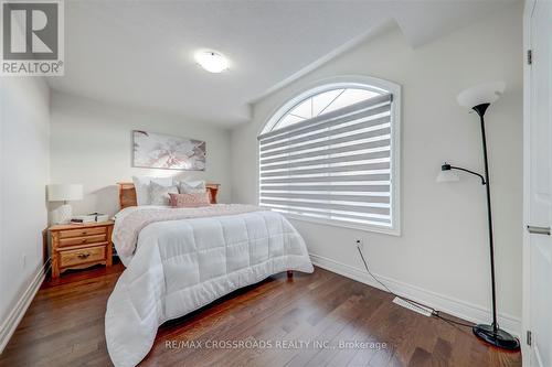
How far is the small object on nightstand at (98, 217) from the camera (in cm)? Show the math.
Edge pixels: (88, 215), (108, 215)
True size: about 27.9 cm
Apparent size = 108 - 88 = 20 px
Focal length: about 200 px
Depth = focal length * true size / apparent size = 200 * 27.9 / 20 = 279.0 cm
